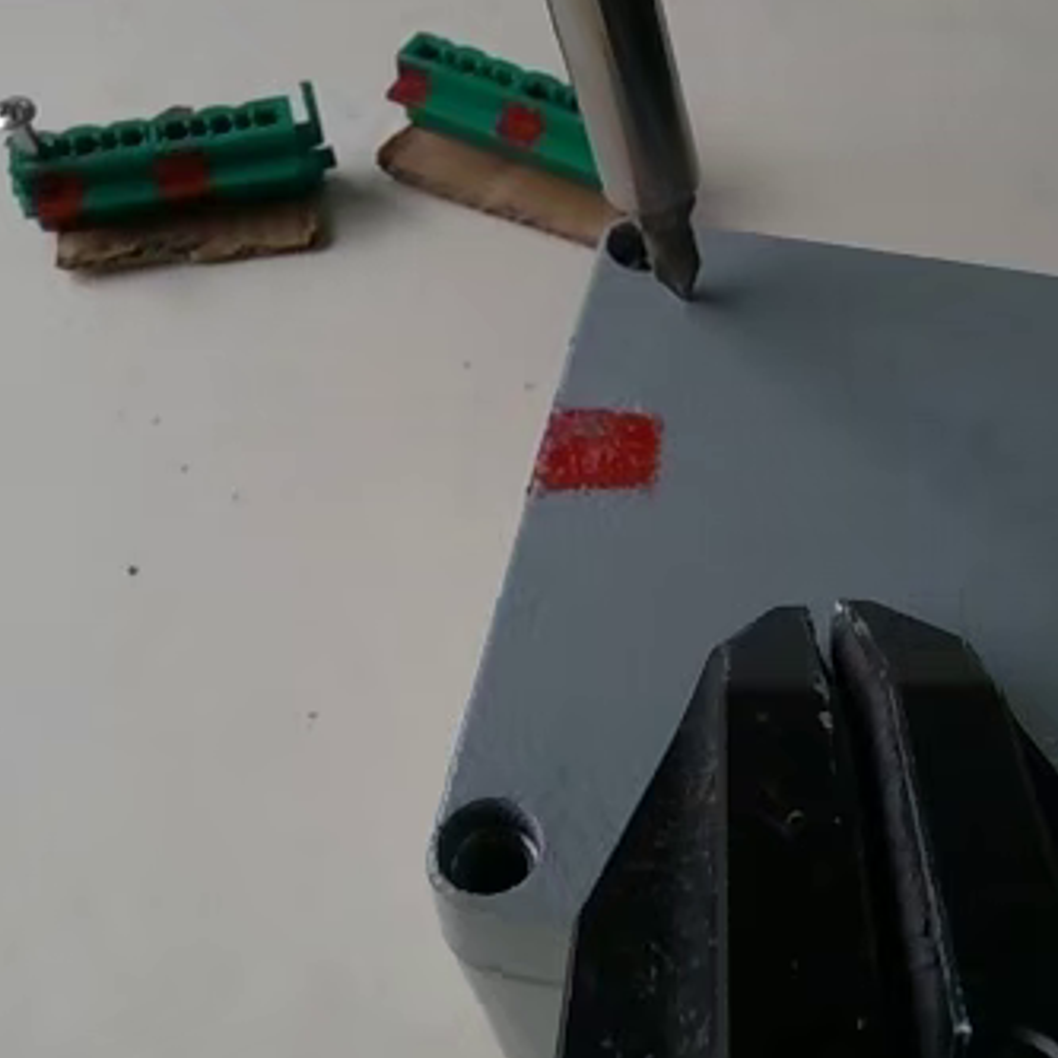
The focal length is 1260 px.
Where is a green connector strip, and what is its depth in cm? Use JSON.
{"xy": [462, 93], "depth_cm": 21.3}
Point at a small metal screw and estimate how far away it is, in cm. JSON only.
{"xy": [11, 115], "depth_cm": 19.0}
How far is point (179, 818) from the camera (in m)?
0.16
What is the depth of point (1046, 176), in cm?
23.4
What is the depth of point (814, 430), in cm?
12.5
